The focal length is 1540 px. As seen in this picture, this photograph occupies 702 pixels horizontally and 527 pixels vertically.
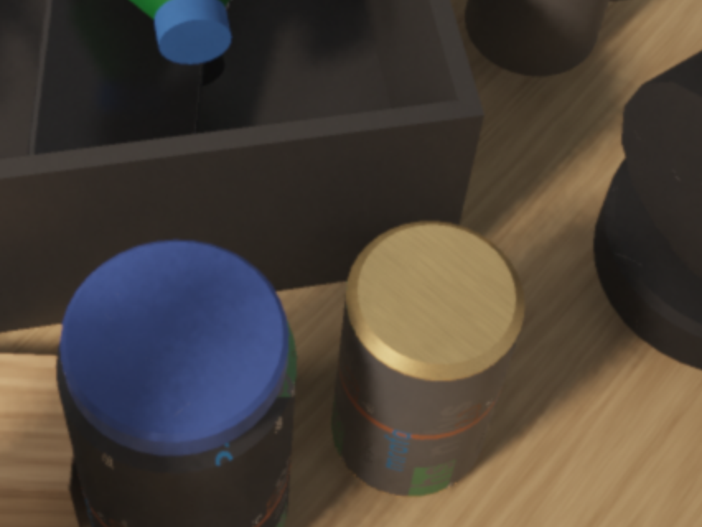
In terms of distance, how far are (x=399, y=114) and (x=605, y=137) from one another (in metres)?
0.182

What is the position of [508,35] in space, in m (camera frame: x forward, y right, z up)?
(0.745, 0.077, 0.111)

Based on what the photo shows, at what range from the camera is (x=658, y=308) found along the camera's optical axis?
66.7 cm

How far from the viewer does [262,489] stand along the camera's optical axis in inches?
21.98

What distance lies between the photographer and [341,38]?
0.767 metres

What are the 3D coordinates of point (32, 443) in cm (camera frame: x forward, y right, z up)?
(60.2, -12.3, -7.0)

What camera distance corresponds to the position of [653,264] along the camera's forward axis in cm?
67.4

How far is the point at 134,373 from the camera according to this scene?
504mm

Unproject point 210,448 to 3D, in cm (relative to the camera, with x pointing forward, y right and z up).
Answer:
(50.5, -4.6, -6.0)

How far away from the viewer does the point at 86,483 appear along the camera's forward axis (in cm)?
56.1

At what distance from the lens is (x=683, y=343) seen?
0.672 meters

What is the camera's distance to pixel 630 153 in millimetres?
640

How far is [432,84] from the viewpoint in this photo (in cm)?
64.9
